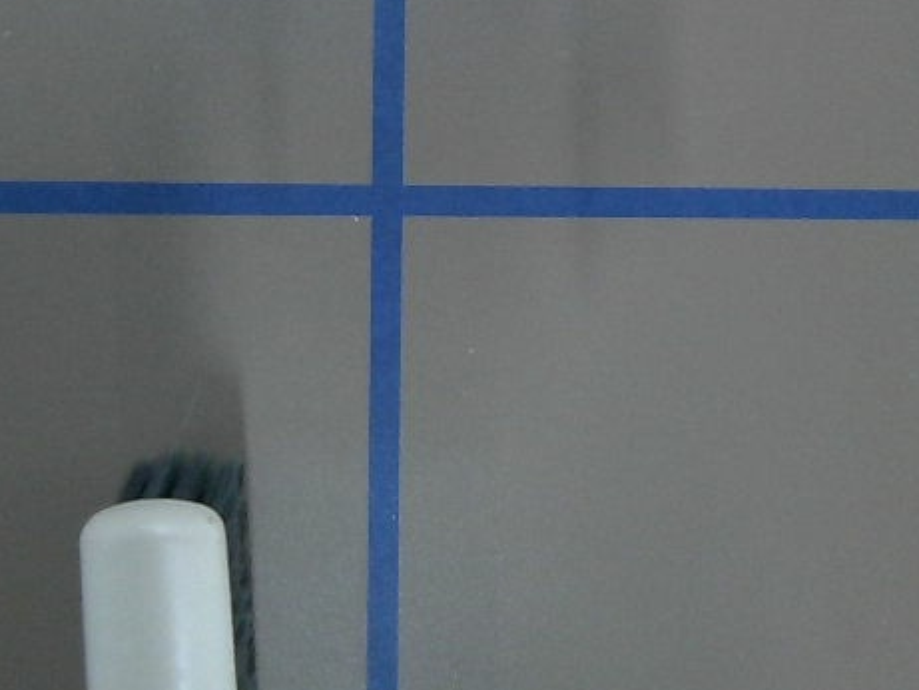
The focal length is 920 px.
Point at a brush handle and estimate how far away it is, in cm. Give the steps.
Position in the image: (154, 553)
Endpoints: (83, 631), (231, 622)
Apparent size = √((231 - 83)² + (631 - 622)²) = 148 px
Actual size ≈ 3.7 cm
Distance from the camera = focal length · actual size / apparent size = 920 · 3.7 / 148 = 23.0 cm
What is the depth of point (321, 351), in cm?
29.4
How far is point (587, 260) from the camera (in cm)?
30.0
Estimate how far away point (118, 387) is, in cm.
28.9
